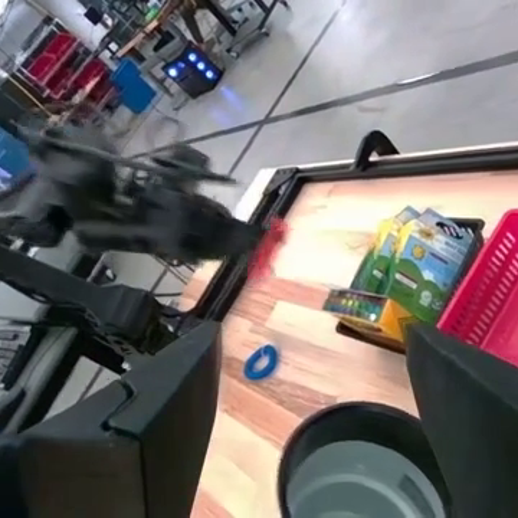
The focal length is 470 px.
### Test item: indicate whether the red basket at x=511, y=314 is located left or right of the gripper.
right

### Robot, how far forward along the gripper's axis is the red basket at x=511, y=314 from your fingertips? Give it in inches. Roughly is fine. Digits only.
12

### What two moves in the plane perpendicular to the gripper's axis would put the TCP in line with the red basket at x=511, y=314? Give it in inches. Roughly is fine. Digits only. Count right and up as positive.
(9, -6)

